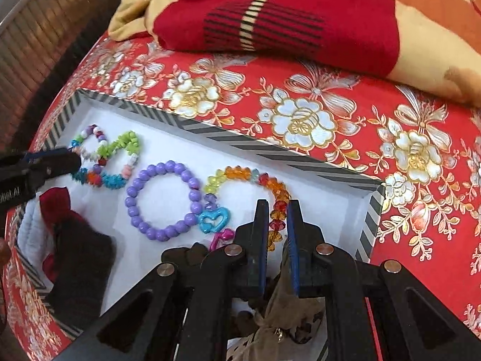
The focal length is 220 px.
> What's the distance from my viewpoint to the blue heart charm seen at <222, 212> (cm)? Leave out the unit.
14.6
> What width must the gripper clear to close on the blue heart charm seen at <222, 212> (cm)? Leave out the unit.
1.5
